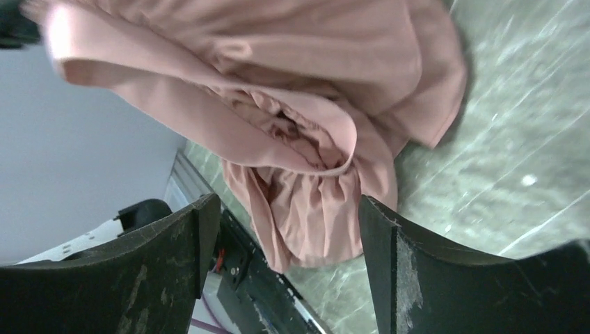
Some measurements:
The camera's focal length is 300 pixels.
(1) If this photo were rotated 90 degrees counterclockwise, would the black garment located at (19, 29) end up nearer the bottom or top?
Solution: Bottom.
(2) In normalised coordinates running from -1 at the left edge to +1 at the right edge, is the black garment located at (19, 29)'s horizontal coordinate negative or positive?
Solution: Negative.
